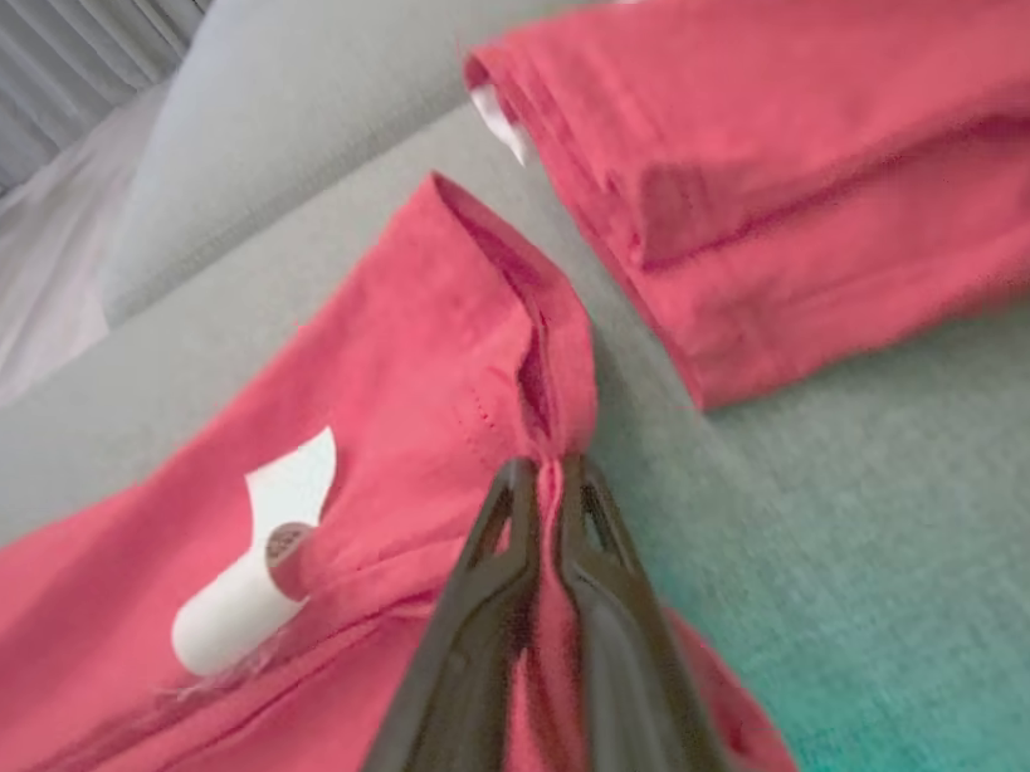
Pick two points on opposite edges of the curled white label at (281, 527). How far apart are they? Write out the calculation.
True size: about 5.4 cm
Edge pixels: (205, 677), (331, 431)
Size in the image = sqrt((331 - 205)^2 + (677 - 431)^2) = 276 px
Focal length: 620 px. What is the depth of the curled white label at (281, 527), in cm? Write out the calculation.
Depth = focal length * true size / size in the image = 620 * 5.4 / 276 = 12.1 cm
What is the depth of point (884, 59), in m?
0.123
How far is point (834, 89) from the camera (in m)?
0.121
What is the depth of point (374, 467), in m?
0.126
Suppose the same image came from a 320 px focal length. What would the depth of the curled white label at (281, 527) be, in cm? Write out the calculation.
Depth = focal length * true size / size in the image = 320 * 5.4 / 276 = 6.3 cm
